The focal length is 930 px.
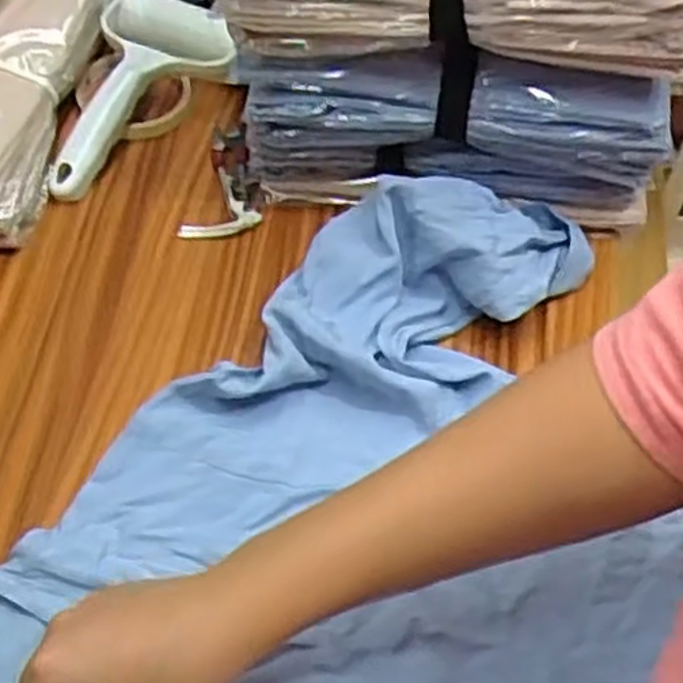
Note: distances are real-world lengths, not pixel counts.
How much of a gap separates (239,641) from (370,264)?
262mm

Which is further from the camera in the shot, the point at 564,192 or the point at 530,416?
the point at 564,192

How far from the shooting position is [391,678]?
1.488 feet

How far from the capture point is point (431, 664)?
1.503ft

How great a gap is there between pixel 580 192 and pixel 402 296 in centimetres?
13.6

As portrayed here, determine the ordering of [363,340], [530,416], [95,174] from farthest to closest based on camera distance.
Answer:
[95,174] → [363,340] → [530,416]

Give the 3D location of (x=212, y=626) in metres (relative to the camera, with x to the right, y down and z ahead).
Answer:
(-0.052, 0.115, 0.377)

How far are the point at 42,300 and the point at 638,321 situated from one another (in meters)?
0.39

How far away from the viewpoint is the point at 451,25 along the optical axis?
509mm

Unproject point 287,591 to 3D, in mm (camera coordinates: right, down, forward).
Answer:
(-22, 101, 376)

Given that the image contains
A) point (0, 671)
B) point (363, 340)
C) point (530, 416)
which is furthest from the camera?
point (363, 340)

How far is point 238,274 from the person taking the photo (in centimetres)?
61.9

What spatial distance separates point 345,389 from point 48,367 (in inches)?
7.24

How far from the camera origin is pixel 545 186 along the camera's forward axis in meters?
0.60

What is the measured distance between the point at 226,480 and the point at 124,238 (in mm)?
199

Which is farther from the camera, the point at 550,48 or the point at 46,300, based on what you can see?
the point at 46,300

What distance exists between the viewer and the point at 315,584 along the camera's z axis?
0.37 metres

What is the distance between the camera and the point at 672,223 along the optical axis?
1.24 m

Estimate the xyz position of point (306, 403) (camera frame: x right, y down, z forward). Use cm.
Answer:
(-2.1, 3.6, 54.3)

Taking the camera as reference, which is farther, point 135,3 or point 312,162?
point 135,3

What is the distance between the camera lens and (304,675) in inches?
17.76

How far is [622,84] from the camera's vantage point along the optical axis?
532mm

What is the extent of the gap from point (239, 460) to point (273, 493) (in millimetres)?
27
